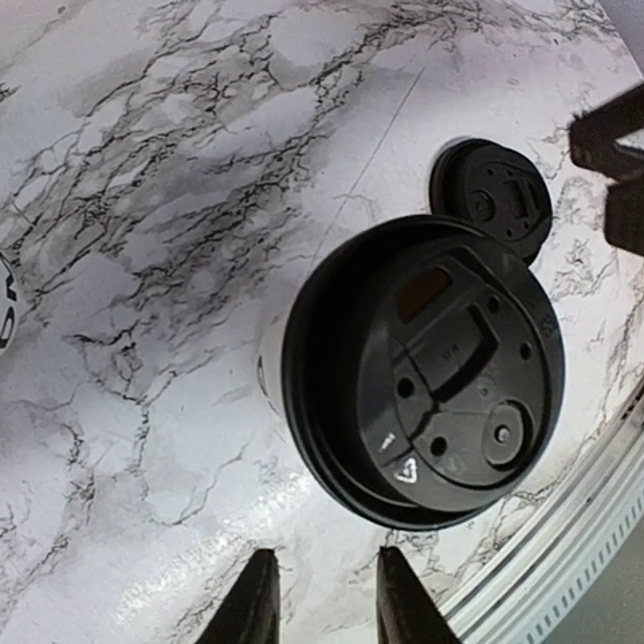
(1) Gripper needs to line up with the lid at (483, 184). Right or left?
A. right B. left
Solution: A. right
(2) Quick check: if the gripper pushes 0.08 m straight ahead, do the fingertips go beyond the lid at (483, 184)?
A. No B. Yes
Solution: A. No
